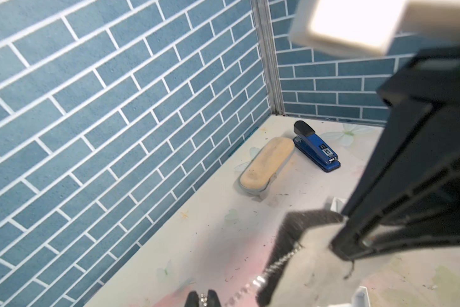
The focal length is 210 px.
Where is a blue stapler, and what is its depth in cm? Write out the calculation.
Pixel: (310, 144)
Opposite edges: (294, 127), (335, 169)
Span in pixels = √((335 − 294)² + (169 − 127)²) = 59 px
Actual span ≈ 14.8 cm
Depth = focal length × actual span / span in pixels = 210 × 14.8 / 59 = 52.7 cm
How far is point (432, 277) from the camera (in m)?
0.305
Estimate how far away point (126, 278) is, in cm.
50.8
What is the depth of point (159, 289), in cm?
45.3
